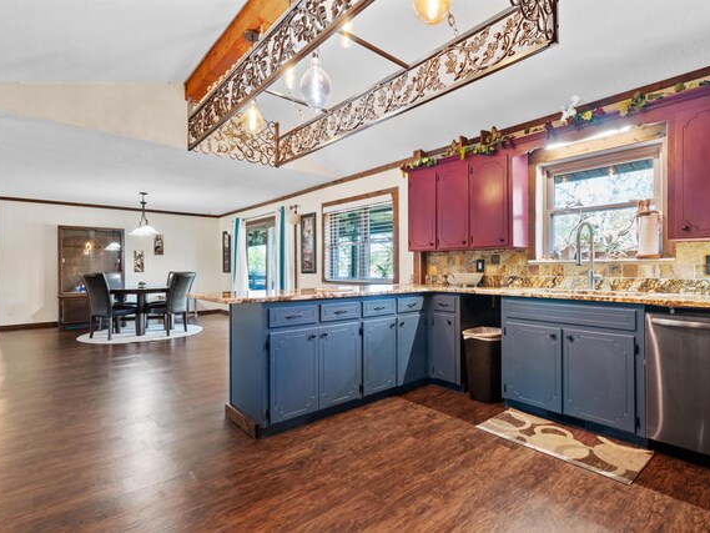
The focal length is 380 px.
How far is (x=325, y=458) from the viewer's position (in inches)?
87.4

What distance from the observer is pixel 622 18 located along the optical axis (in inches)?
90.4

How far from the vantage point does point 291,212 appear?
6.49 m

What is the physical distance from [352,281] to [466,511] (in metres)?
3.79

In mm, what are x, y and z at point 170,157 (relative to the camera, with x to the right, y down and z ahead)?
(-2135, -1261, 4444)

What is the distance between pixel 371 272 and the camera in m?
5.09

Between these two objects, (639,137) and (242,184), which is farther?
(242,184)

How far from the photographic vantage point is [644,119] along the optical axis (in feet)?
8.28

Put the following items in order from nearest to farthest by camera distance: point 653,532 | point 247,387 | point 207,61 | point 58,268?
point 653,532 < point 247,387 < point 207,61 < point 58,268

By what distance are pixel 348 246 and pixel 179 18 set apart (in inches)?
131

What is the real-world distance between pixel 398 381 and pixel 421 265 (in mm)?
1425

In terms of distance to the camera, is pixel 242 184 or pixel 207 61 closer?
pixel 207 61

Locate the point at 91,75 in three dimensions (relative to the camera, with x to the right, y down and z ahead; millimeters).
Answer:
(-2267, -1649, 3324)

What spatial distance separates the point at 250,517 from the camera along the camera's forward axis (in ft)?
5.57

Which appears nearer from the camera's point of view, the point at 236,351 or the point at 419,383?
the point at 236,351

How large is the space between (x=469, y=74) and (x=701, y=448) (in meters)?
2.46

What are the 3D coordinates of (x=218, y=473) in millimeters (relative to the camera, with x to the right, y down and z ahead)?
(-733, 1121, 2067)

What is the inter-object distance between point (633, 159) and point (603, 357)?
5.24 ft

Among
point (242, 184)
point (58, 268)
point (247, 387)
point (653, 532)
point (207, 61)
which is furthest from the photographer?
point (58, 268)

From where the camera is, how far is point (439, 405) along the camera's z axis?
3061 mm

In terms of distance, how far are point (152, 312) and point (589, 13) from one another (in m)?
6.68

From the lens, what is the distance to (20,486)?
1.98 metres

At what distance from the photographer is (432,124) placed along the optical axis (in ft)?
12.5
